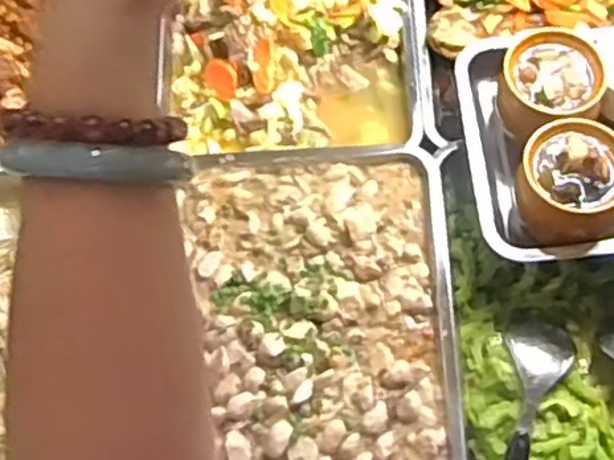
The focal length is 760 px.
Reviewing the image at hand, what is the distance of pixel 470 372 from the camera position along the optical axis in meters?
0.722

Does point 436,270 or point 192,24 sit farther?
point 192,24

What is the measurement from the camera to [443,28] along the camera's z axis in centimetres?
85.8

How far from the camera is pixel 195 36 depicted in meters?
0.917

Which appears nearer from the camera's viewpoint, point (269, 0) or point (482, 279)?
point (482, 279)

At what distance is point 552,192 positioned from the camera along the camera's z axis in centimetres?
68.5

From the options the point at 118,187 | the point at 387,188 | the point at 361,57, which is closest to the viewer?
the point at 118,187

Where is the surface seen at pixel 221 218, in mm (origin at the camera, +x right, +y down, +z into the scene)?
(-82, -11, 804)

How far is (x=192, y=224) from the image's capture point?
80.6cm

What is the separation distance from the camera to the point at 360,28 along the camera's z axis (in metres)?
0.887

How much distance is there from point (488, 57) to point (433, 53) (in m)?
0.072

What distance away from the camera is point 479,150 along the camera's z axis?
751 millimetres

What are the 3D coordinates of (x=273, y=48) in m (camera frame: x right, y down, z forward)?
(-0.033, -0.199, 0.871)

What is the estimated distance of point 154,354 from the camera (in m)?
0.339

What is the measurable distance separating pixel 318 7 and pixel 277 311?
0.353 m

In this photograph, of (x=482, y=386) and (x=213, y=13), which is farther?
(x=213, y=13)

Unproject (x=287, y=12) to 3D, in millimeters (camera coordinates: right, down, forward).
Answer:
(-17, -240, 873)

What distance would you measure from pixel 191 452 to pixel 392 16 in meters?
0.658

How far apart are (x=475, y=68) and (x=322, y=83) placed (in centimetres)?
17.6

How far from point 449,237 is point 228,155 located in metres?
0.248

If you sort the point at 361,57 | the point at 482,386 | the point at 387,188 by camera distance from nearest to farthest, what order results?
the point at 482,386 < the point at 387,188 < the point at 361,57

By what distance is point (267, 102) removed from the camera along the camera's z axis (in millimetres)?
864

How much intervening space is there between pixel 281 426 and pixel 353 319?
122 millimetres
